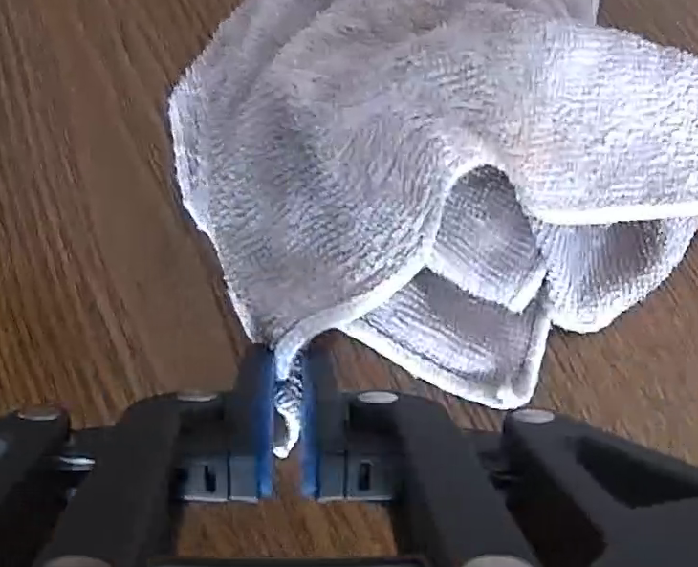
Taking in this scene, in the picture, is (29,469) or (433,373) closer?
(29,469)

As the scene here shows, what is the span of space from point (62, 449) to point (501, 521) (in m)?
0.052

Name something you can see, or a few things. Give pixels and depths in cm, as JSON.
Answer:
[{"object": "towel", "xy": [439, 130], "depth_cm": 13.4}]

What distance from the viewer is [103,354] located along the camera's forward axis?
0.548 ft

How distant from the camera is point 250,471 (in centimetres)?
9.4

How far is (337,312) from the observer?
0.138 metres

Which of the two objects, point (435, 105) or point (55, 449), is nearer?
point (55, 449)

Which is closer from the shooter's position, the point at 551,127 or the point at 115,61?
the point at 551,127

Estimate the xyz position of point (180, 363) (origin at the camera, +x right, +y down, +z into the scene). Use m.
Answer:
(-0.040, 0.020, 0.168)

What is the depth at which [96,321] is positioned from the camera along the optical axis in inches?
6.70

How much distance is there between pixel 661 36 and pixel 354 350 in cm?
16.1

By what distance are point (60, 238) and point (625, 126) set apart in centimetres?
14.1

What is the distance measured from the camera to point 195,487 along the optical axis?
0.305 feet

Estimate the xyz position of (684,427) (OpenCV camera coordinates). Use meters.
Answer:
(0.088, 0.039, 0.171)

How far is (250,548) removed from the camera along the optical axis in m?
0.152

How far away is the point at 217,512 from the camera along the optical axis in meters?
0.153

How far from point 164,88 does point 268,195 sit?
0.073m

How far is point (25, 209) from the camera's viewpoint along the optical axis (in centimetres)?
18.0
